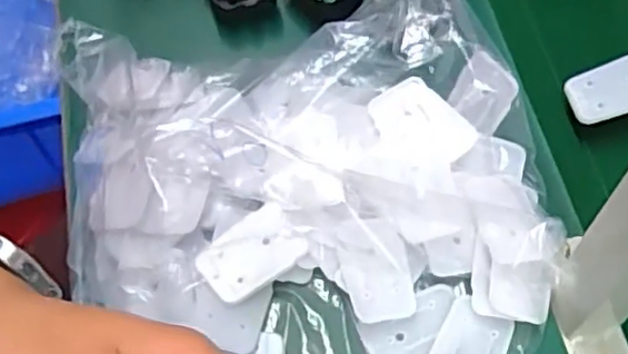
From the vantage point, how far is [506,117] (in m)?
0.484

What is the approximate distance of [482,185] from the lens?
1.529 feet

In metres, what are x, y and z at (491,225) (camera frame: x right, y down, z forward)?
(0.114, 0.031, 0.445)

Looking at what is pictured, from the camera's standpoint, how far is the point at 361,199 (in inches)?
17.87

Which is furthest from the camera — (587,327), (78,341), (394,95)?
(394,95)

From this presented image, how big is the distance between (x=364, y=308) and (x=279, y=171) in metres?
0.100

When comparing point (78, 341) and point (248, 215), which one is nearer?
point (78, 341)

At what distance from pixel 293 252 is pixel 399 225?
0.230 feet

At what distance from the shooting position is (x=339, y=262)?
45.5cm

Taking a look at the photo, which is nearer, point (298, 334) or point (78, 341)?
point (78, 341)

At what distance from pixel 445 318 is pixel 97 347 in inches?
9.84

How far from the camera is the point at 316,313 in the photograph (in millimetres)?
452

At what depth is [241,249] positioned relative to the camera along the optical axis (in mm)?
460

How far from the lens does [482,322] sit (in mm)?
446

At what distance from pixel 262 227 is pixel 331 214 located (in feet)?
0.152

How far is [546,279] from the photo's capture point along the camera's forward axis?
16.59 inches

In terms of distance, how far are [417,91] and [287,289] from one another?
0.163m

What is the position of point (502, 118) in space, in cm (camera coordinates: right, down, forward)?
(13.0, -3.9, 48.3)

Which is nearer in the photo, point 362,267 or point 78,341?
point 78,341

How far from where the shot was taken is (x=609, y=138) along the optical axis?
508mm

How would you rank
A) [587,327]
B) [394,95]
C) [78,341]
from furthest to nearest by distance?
[394,95] > [587,327] > [78,341]

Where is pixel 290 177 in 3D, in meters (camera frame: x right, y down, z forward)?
(-0.013, 0.001, 0.447)
